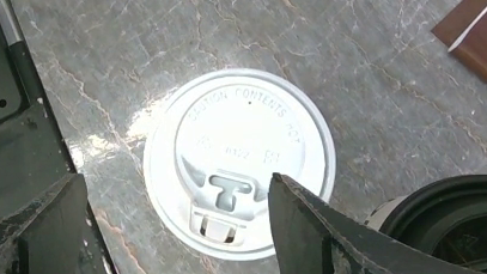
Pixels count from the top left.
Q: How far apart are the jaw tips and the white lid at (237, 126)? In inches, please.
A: around 2.7 inches
